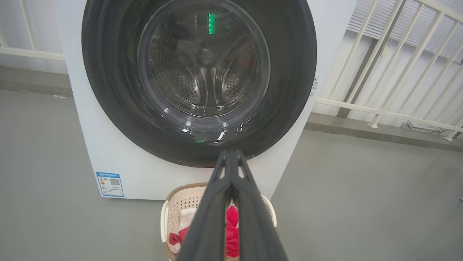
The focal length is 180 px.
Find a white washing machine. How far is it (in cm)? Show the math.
Location: (193, 73)
Opposite edges: (75, 99), (314, 99)
Apparent span = 314 - 75 = 239 px
Actual span ≈ 58.6 cm
Distance = focal length · actual span / apparent span = 180 · 58.6 / 239 = 44.1 cm
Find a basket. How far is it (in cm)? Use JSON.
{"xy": [183, 198], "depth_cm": 52.1}
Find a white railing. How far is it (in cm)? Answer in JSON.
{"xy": [383, 111], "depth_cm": 136.4}
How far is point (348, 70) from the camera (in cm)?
135.7
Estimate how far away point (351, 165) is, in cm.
104.2
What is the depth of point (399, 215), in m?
0.74
